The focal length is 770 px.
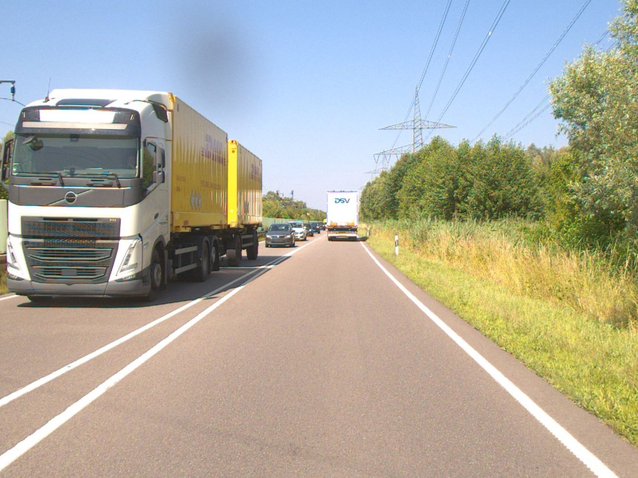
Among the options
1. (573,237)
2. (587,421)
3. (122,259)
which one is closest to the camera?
(587,421)

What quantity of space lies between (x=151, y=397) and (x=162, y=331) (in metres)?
4.17

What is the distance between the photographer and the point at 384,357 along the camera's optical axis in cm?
883

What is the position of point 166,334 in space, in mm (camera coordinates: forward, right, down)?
(10684, -2077, 1238)

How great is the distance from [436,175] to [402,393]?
42562 millimetres

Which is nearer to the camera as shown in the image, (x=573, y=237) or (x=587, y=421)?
(x=587, y=421)

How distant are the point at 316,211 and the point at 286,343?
5240 cm

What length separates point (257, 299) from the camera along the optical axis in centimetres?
1552

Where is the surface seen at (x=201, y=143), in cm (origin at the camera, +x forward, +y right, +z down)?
(1893, -285, -222)

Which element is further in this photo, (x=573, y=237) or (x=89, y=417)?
(x=573, y=237)

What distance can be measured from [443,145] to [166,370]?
53703mm

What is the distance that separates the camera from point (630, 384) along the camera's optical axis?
22.9ft

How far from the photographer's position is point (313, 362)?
8.48 metres

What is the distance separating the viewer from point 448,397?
6.85 metres

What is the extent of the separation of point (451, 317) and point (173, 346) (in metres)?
4.86

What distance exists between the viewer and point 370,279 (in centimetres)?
2100

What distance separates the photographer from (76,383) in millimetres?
7447

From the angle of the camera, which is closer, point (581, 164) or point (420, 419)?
point (420, 419)

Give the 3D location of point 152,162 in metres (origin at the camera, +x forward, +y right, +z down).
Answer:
(16.03, -3.43, -1.50)

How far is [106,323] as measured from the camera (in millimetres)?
11882

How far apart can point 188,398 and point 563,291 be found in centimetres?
866

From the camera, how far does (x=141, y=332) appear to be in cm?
1091

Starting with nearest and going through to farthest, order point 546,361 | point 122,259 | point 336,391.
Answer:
point 336,391 → point 546,361 → point 122,259
